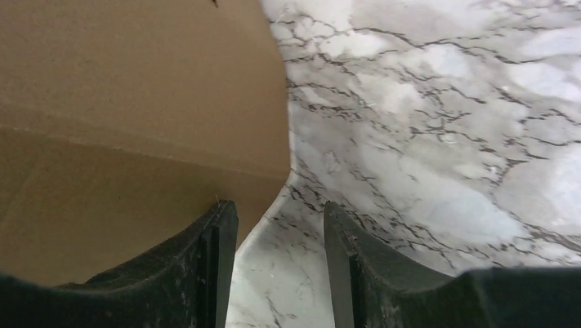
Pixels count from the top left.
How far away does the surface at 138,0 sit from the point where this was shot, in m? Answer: ~0.103 meters.
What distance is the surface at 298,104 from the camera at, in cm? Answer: ~19.3 centimeters.
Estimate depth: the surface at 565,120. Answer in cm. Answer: ~13.9 centimeters.
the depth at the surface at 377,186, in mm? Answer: ~169 millimeters.
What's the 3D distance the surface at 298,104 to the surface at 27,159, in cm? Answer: ~13.7 centimeters.
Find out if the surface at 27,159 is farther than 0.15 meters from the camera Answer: No.
